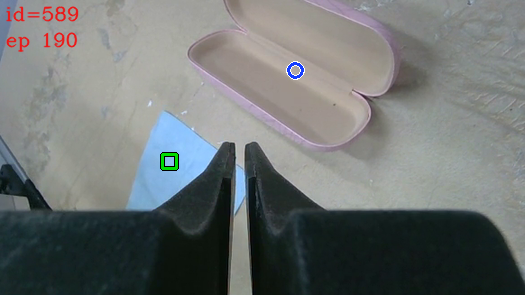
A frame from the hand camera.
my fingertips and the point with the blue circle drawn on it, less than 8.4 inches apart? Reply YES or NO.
YES.

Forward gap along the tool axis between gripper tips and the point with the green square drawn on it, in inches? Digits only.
4.4

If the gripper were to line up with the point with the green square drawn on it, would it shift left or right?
left

